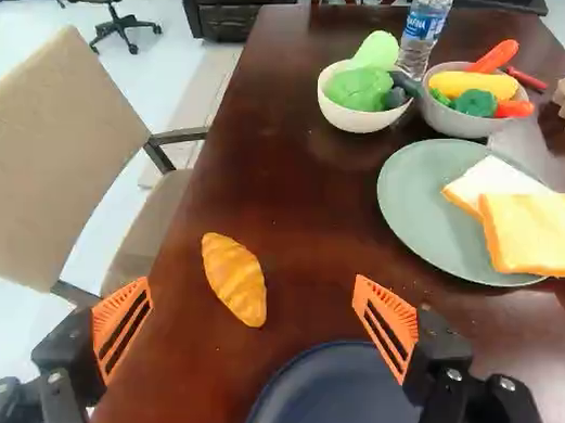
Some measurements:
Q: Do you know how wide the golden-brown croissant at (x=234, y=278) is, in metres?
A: 0.066 m.
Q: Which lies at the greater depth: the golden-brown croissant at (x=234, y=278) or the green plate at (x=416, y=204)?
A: The green plate.
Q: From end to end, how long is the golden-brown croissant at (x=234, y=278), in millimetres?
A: 122 mm.
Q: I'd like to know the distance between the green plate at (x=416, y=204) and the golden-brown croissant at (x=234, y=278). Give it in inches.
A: 11.5 in.
